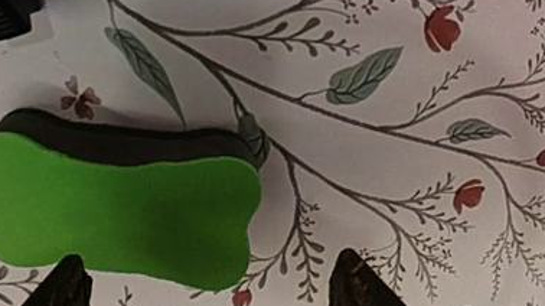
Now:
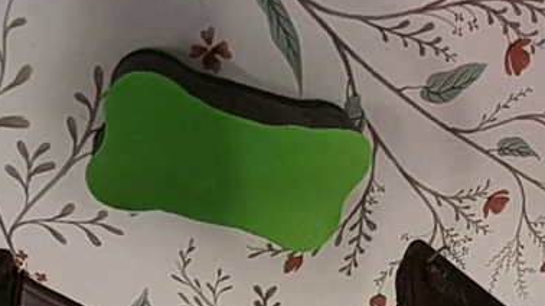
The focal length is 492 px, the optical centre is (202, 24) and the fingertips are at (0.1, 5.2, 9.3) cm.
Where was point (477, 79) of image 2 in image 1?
[394, 66]
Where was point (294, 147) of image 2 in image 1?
[166, 185]
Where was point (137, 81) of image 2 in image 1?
out of view
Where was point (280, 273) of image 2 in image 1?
out of view
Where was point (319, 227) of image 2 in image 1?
[234, 261]
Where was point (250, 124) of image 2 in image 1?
[110, 169]
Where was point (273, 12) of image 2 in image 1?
[129, 47]
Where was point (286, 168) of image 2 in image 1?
[166, 207]
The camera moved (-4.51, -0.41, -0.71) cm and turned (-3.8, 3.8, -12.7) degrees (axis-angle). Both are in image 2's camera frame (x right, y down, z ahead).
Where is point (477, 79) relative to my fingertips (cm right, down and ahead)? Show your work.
Match in image 1: (394, 66)
Lens distortion: too large to triangulate
Depth by eye: about 13.7 cm
Right of the camera: about 8.6 cm
Down from the camera: about 1.7 cm
Offset = (right, down, depth) - fingertips = (8.6, 1.7, 13.7) - (0.1, 5.2, 9.3) = (8.5, -3.5, 4.4) cm
Between the fingers? no
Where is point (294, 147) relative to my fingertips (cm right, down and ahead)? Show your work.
Match in image 1: (166, 185)
Lens distortion: small
Corrected for the turn = (166, 185) rotated by (3.8, -3.8, 12.7) degrees = (103, 136)
Parallax in x = 103 - 294 = -191 px
Pixels from centre = 103 - 202 = -99 px
Depth = (focal length * move right - pixels from centre * move ahead) / parallax = (492 * (-4.51) - (-99) * (-0.71)) / (-191) = (-2218.92 - 70.29) / (-191) = -2289.21 / (-191) = 12.0 cm
Right of the camera = (x - centre x) * depth / focal length = (294 - 202) * 12.0 / 492 = 2.2 cm
Down from the camera = (y - centre y) * depth / focal length = (147 - 24) * 12.0 / 492 = 3.0 cm
Offset = (right, down, depth) - fingertips = (2.2, 3.0, 12.0) - (0.1, 5.2, 9.3) = (2.1, -2.2, 2.7) cm
Between the fingers? no
